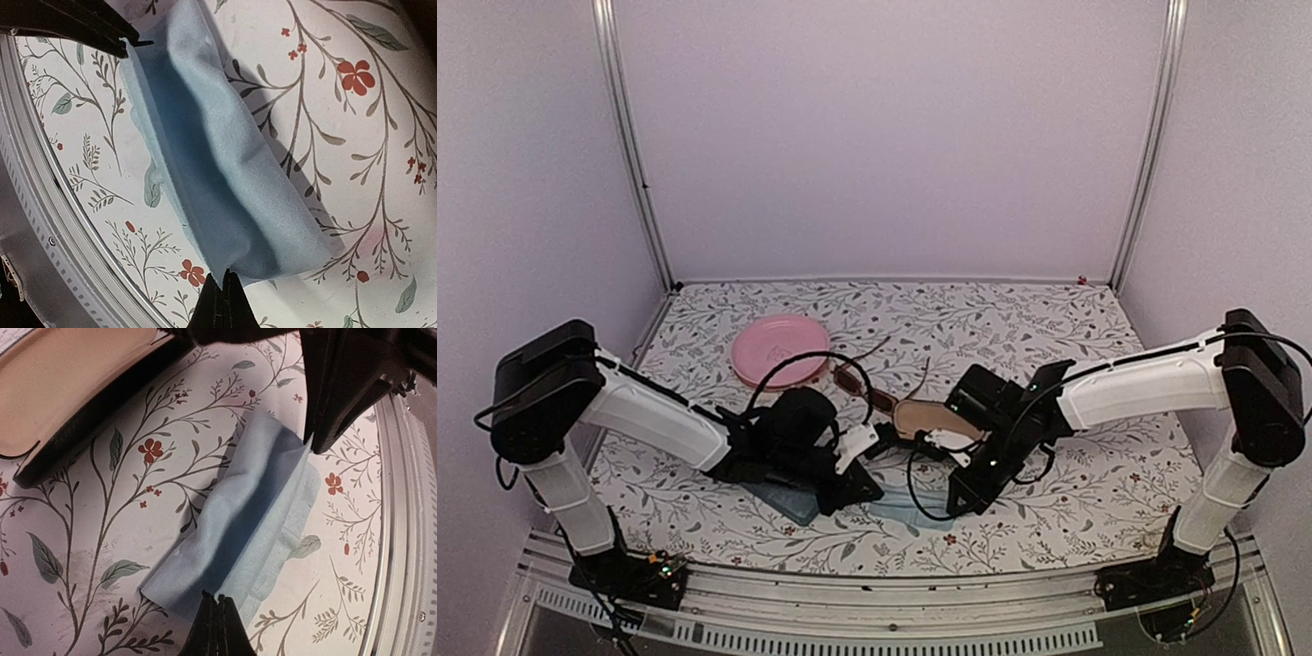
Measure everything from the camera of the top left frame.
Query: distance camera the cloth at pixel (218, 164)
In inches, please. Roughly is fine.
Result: 4 in from the camera.
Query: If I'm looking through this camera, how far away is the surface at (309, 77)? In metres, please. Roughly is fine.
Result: 0.08 m, roughly.
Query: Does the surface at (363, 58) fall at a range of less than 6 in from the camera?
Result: Yes.
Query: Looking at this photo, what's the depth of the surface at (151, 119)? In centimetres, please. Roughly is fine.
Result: 10 cm from the camera.
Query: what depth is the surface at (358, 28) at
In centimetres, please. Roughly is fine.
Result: Maybe 7 cm.
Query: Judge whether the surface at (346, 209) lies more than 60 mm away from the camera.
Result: Yes.
